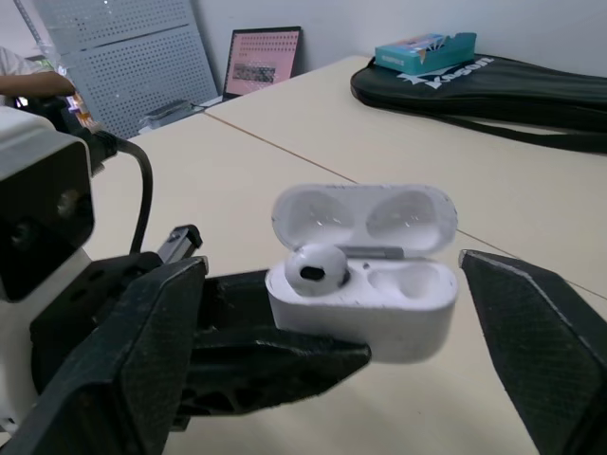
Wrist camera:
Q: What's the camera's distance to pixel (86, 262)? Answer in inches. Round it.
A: It's roughly 5in from the lens.
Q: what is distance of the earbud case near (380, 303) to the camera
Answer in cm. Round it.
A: Looks like 9cm.
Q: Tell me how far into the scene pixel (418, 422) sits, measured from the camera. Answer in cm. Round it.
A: Depth: 21cm.
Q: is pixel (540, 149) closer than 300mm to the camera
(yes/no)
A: No
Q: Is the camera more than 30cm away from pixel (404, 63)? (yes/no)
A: Yes
